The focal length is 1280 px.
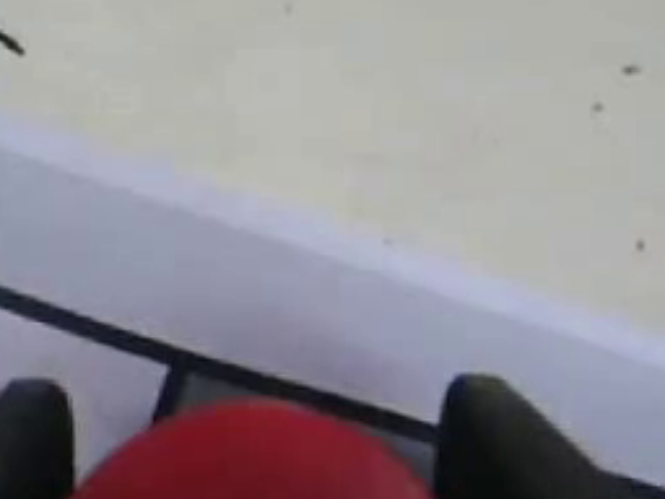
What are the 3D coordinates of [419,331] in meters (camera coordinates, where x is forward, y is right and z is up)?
(0.154, 0.010, -0.010)

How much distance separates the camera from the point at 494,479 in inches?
3.95

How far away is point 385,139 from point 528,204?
19 millimetres

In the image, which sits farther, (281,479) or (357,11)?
(357,11)

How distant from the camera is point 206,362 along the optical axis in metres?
0.152

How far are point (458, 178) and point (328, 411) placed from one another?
3.2cm

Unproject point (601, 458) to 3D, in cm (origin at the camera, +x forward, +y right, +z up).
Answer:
(15.4, 3.1, -2.4)

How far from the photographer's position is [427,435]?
0.503 ft

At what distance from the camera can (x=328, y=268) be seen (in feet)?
0.506

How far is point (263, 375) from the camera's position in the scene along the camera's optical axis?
0.152 m

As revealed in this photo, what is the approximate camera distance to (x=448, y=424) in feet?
0.379

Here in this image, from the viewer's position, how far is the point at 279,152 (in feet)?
0.510

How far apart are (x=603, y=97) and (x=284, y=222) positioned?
42mm

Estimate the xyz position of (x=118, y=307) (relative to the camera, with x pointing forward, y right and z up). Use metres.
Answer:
(0.152, -0.026, -0.007)

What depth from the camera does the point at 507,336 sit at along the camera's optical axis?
0.508 feet

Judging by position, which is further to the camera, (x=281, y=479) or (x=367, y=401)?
(x=367, y=401)

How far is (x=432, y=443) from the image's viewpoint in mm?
153

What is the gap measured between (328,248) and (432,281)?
1.3 centimetres
